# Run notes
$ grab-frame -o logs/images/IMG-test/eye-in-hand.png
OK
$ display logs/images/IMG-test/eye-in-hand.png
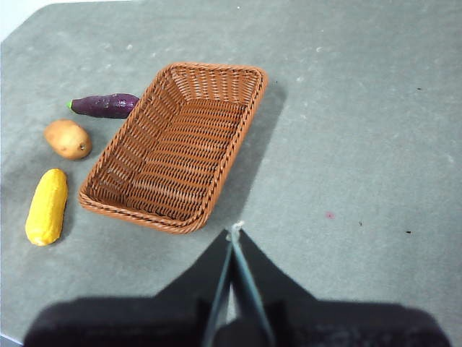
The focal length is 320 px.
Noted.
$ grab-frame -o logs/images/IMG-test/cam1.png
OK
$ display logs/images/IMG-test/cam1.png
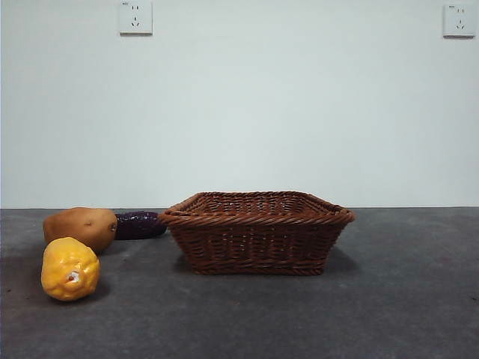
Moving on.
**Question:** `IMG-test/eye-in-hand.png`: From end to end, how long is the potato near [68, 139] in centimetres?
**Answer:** 7.9

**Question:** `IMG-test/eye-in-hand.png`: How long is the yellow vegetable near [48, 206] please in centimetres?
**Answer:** 12.5

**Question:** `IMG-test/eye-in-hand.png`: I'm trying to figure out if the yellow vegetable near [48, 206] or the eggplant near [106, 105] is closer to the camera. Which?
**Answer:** yellow vegetable

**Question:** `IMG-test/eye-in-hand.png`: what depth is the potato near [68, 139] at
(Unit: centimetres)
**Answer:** 52.2

